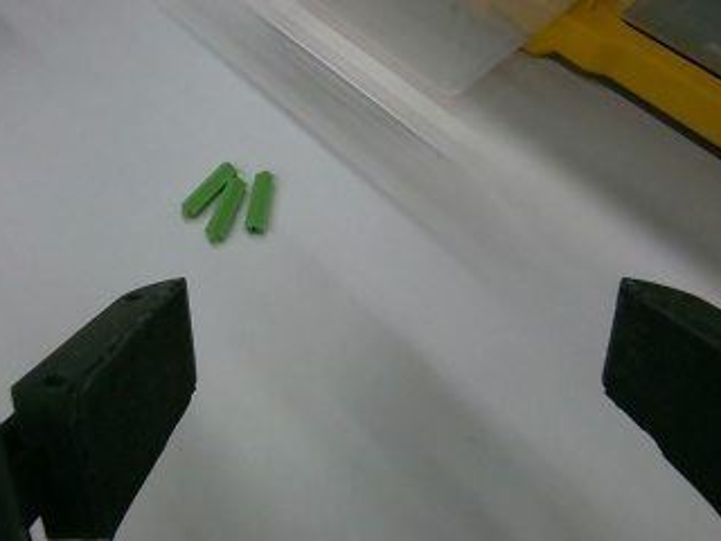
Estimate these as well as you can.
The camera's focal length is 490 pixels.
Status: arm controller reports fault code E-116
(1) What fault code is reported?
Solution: E-116
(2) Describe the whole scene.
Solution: A white surface is seen from between two dark gripper jaws at the left and right edges. Three small green stick-like pieces lie close together toward the upper left. At the top are some clear plastic and part of a yellow object in the right corner.
(3) Could you figure out which of the pegs at 228,204 and point 463,442 is farther away?
Solution: pegs at 228,204
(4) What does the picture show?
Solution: Three small green pieces lie on a white surface in front of an open dark gripper, with clear plastic and a yellow object behind.
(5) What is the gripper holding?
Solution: The gripper is open and isn't holding anything.
(6) What's the depth of point 600,463 in this frame? Measure in mm. Number only.
Solution: 140
